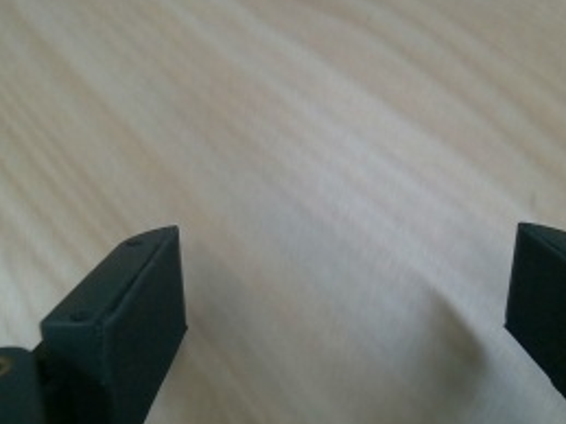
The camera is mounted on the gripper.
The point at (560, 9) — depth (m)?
Around 0.162 meters.
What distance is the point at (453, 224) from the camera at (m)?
Around 0.120 meters.
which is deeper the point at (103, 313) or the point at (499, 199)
The point at (499, 199).
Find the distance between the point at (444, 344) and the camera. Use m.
Around 0.107 meters.
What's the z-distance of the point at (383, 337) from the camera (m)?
Around 0.106 meters.
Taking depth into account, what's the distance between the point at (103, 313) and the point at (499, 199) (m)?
Around 0.104 meters.
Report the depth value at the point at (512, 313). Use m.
Around 0.103 meters.
